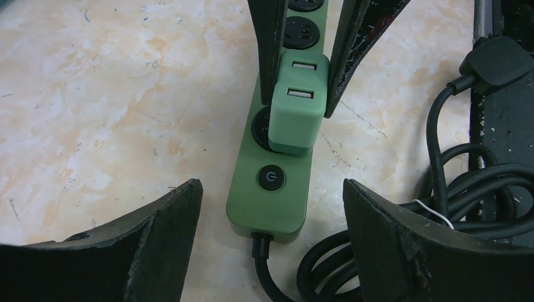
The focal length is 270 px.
Operator: Left/right offset of the plug with respect to the end effector? Reply in plain English.
Robot: 0.4 in to the right, more or less.
Operator: Looking down the gripper's axis, how far ahead of the tips is the plug? Reply in plain English.
Robot: Roughly 0.6 in ahead of the tips.
